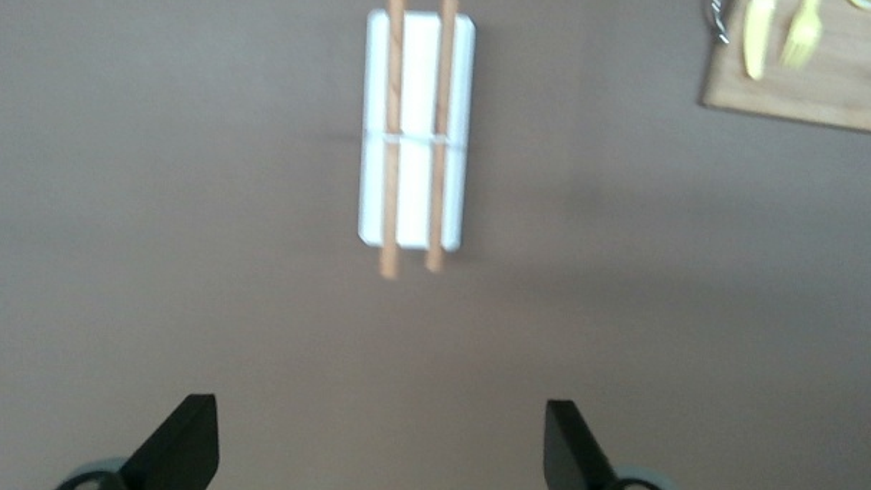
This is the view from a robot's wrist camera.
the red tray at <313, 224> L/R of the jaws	not in frame
